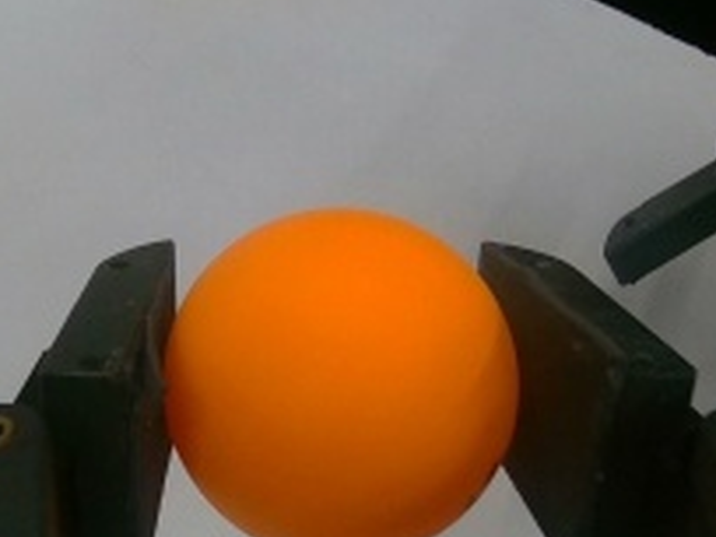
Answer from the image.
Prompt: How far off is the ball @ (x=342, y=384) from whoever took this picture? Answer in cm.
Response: 8.1 centimeters

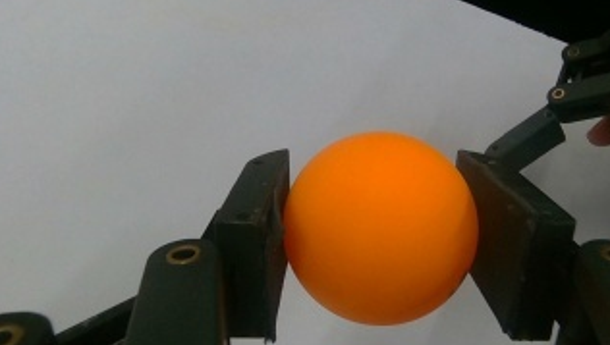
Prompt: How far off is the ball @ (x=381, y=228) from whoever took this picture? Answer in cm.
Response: 8.0 centimeters

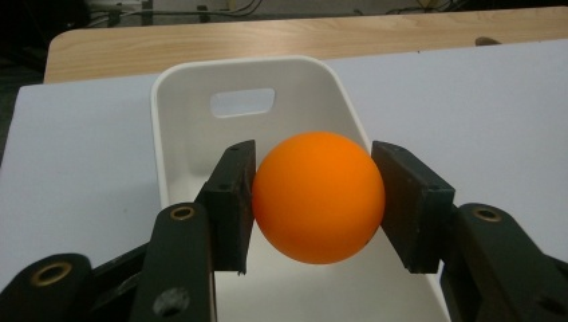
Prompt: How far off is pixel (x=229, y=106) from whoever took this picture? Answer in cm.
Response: 27.9 centimeters

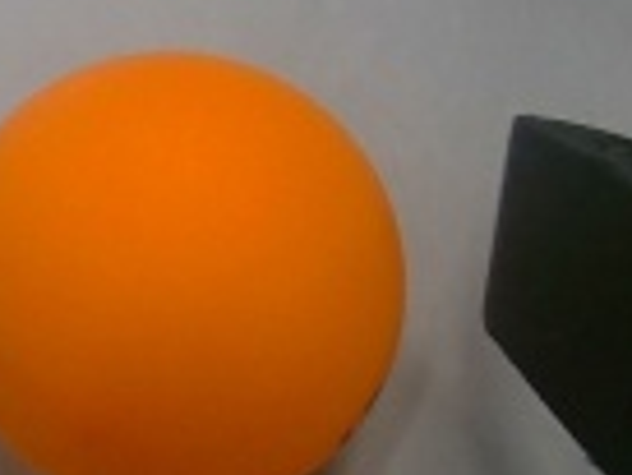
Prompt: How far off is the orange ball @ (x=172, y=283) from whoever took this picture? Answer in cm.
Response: 7.3 centimeters

